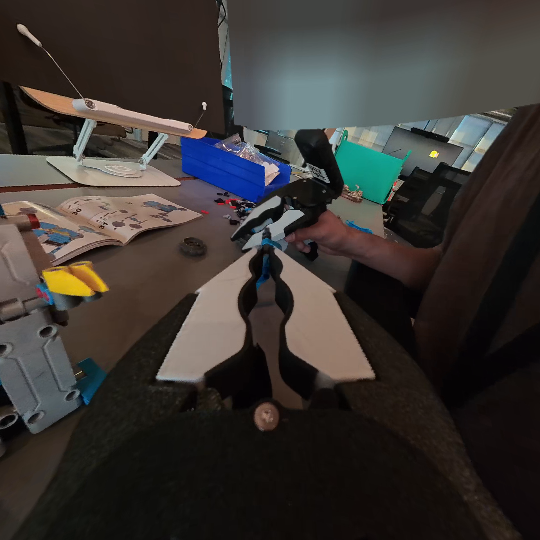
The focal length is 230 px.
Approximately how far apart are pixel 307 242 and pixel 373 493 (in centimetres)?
38.1

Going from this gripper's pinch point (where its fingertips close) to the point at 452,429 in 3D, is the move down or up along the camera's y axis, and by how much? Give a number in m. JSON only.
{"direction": "down", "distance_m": 0.052}

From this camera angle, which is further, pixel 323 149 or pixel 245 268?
pixel 323 149

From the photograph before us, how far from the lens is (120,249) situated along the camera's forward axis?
0.972 feet

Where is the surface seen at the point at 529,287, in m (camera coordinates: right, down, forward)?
(0.188, 0.012, 0.165)

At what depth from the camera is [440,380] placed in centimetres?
24.5

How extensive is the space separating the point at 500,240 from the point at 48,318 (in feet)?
1.08

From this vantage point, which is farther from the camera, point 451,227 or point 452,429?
point 451,227

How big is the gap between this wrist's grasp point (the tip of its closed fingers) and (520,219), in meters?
0.22

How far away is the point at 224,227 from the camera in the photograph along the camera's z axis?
449 mm

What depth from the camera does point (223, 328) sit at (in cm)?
7.9

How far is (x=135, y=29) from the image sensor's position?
0.40m

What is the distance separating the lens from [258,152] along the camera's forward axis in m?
0.73

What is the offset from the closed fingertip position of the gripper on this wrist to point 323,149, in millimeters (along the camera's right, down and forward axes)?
(68, -138, 134)

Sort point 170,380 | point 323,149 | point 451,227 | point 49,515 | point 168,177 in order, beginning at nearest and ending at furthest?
point 49,515 → point 170,380 → point 323,149 → point 451,227 → point 168,177

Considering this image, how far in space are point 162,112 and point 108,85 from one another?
9.5 cm

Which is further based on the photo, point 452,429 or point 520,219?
point 520,219

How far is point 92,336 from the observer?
0.19m

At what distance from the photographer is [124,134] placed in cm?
227.9

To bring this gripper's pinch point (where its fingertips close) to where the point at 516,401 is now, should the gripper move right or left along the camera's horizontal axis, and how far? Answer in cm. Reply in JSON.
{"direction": "right", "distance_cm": 19.8}

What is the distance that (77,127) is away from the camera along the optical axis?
6.804ft

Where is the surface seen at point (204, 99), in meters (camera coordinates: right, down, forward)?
(-0.155, -0.404, 0.536)

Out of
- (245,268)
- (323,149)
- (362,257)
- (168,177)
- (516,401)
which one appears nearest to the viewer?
(245,268)

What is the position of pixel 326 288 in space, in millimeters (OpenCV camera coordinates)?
(24, 8, 98)

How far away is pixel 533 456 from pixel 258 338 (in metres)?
0.23

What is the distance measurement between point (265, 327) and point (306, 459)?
21.6cm

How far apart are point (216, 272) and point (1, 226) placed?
0.746 ft
